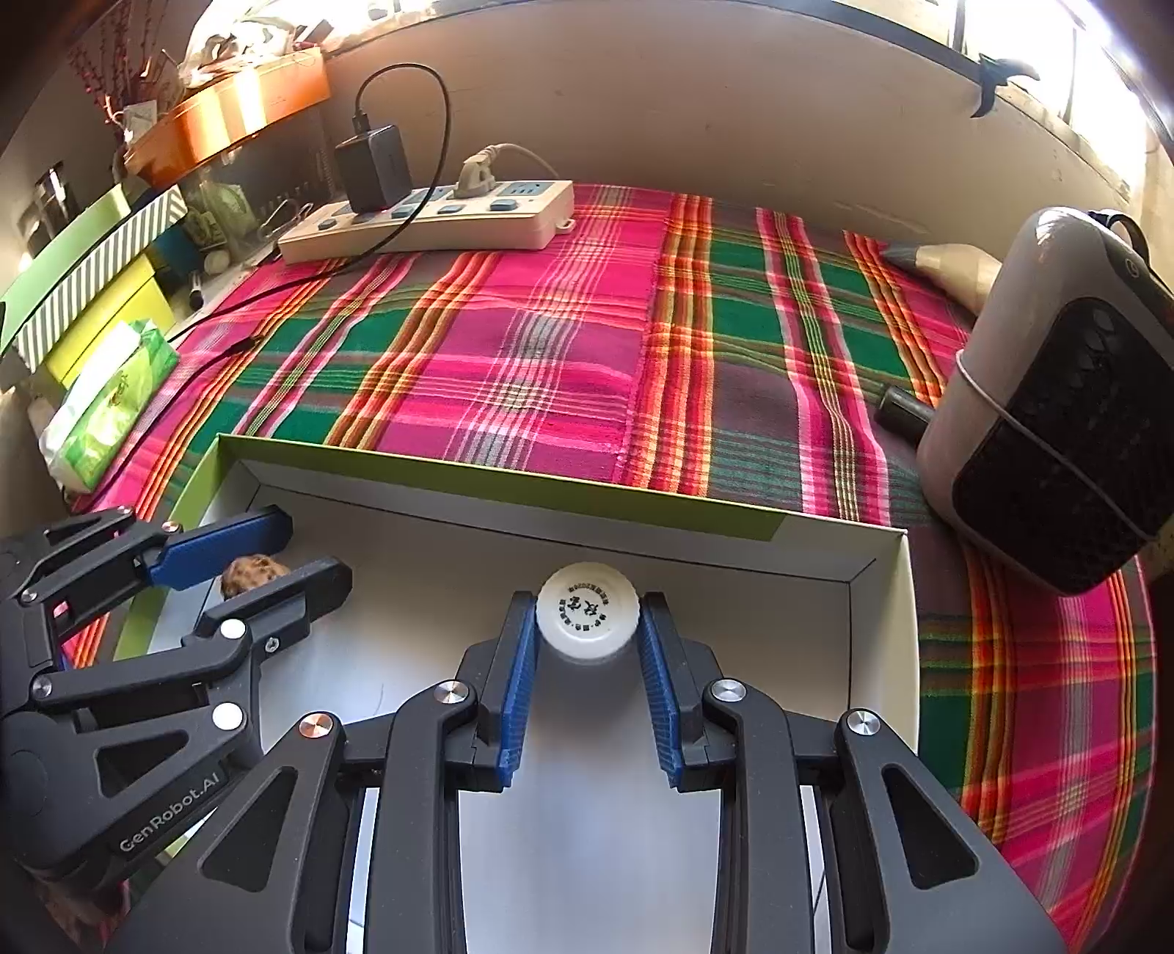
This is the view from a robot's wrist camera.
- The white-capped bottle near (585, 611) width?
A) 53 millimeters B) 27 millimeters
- B
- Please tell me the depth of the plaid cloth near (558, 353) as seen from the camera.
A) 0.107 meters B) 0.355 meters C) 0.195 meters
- C
